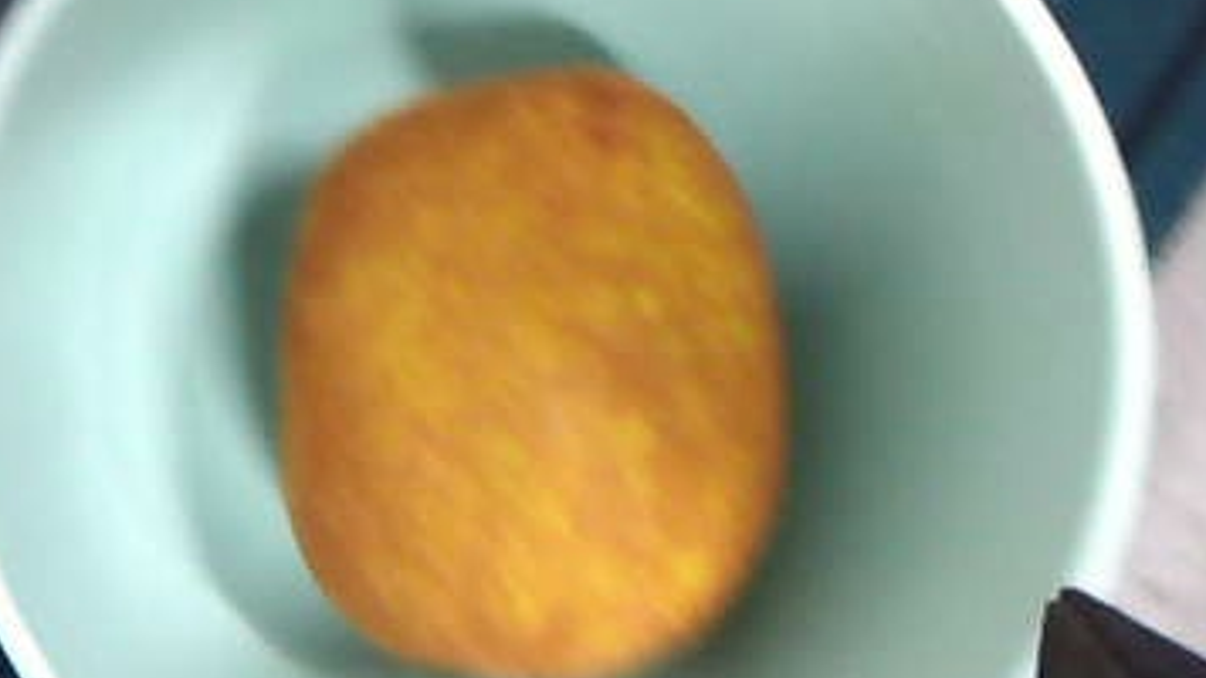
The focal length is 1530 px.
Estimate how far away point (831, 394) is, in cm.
19.6
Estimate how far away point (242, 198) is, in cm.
20.6
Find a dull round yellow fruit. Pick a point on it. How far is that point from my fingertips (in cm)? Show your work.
Where the fingertips would meet: at (491, 643), depth ≈ 12.3 cm
Dull round yellow fruit: at (533, 347), depth ≈ 16.6 cm
Ahead = object depth - fingertip depth = 16.6 - 12.3 = 4.3 cm
Right of the fingertips ≈ 0.5 cm
Down from the fingertips ≈ -2.2 cm
Straight-line distance = sqrt(ahead^2 + right^2 + down^2) = sqrt(4.3^2 + 0.5^2 + (-2.2)^2) = 4.9 cm
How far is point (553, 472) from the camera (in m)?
0.166
